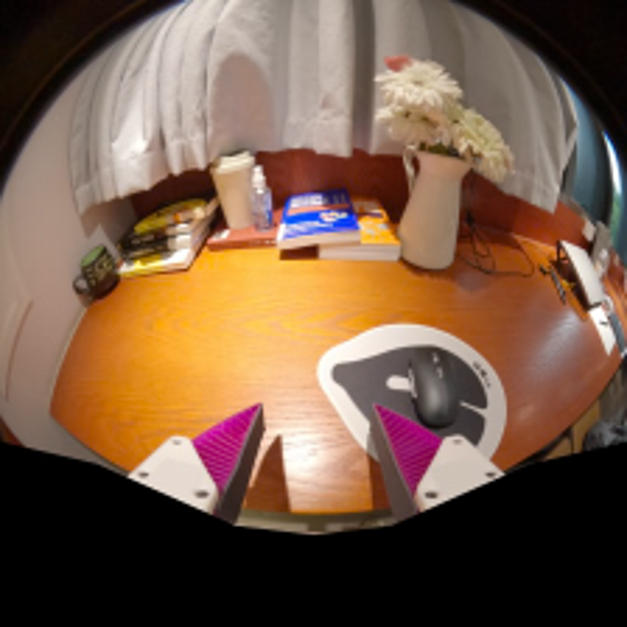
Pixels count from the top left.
**At what distance from the camera does the point at (174, 340) appear? Answer in inches. Format: JSON**
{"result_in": 12.9}

**Depth of the point at (362, 177) from the viewer? Answer in inches. Format: JSON**
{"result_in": 20.2}

**Give the depth of the point at (368, 326) relative to the camera. Answer in inches. Format: JSON**
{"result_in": 13.2}

**For this image, determine the depth of the point at (186, 222). Answer in inches. Format: JSON**
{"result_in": 16.8}

**Of the two, the point at (152, 306) and the point at (508, 242), which one is farther back? Format: JSON**
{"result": "point at (508, 242)"}

